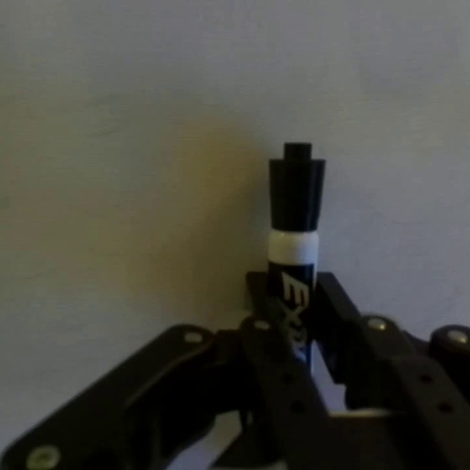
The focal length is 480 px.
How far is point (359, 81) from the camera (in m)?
0.169
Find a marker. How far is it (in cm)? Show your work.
Position in the image: (297, 172)
Endpoints: (268, 251), (317, 255)
Size in the image = √((317 − 268)² + (255 − 251)²) = 49 px
True size ≈ 1.6 cm
Depth = focal length × true size ÷ size in the image = 480 × 1.6 ÷ 49 = 15.7 cm
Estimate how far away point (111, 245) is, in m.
0.175
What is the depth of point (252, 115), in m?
0.169
